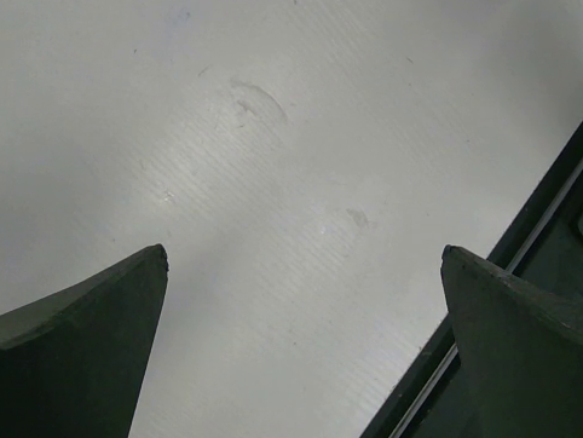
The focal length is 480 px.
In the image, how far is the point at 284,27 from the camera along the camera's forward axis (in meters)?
0.33

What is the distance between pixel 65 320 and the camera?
91 millimetres

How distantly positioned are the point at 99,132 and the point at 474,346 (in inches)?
9.77

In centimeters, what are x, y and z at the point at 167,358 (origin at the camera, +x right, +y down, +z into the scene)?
(-7.9, 8.9, 30.8)

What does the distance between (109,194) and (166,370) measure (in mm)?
117

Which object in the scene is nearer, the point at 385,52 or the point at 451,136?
the point at 385,52

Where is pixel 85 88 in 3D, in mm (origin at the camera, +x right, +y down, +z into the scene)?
(-123, -78, 283)

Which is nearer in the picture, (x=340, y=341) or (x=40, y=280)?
(x=40, y=280)

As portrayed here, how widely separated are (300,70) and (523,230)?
0.812 feet

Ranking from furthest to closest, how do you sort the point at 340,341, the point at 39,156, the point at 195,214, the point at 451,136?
1. the point at 451,136
2. the point at 340,341
3. the point at 195,214
4. the point at 39,156

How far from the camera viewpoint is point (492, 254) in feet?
1.32

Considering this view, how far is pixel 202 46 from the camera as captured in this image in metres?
0.31

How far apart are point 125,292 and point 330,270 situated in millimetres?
241

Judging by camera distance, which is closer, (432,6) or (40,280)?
(40,280)

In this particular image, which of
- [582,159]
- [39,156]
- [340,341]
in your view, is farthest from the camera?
[582,159]

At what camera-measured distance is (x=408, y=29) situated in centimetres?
36.3

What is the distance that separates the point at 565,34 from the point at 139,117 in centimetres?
38.9

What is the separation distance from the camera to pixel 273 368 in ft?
1.10

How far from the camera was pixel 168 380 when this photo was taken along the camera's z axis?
0.31 m

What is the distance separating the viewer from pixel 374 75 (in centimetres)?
35.4

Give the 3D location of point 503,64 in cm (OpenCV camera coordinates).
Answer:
(18.5, -13.4, 39.9)

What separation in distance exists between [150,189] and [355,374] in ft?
0.66

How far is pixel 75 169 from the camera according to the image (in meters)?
0.28
